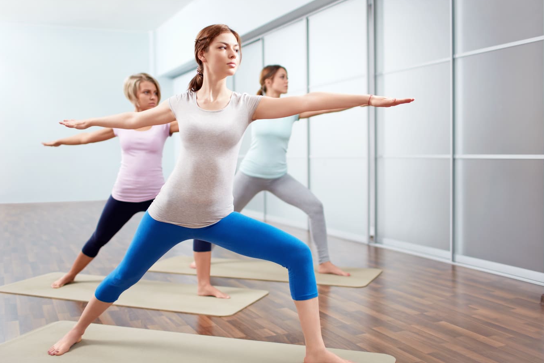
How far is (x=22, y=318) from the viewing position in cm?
259

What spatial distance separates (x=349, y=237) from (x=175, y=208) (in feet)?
11.2

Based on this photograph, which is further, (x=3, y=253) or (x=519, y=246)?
(x=3, y=253)

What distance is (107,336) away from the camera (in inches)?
90.1

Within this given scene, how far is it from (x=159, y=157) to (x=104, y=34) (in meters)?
7.62

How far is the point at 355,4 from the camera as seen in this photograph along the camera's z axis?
4.80 meters

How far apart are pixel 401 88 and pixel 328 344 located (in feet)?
9.03

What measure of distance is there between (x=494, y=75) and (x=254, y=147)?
5.44 ft

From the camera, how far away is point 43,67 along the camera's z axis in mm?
9396

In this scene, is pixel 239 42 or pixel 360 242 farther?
pixel 360 242

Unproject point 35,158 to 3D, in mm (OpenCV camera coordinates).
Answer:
(-4176, -414, 9372)

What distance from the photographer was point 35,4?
8.14m

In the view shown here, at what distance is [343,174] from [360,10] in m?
1.52

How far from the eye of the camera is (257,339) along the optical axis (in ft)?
7.47

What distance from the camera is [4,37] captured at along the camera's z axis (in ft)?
30.0

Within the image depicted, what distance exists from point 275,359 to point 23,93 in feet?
28.7

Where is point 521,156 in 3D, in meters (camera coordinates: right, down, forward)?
(1.58, -0.16, 3.33)

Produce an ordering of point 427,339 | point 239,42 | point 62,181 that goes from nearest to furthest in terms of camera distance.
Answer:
1. point 239,42
2. point 427,339
3. point 62,181

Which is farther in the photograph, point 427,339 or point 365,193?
point 365,193

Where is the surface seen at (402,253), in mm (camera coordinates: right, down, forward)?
(1056, 580, 4276)

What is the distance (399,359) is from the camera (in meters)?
2.00

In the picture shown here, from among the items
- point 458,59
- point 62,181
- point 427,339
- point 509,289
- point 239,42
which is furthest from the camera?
point 62,181

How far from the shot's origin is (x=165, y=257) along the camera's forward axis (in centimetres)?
422
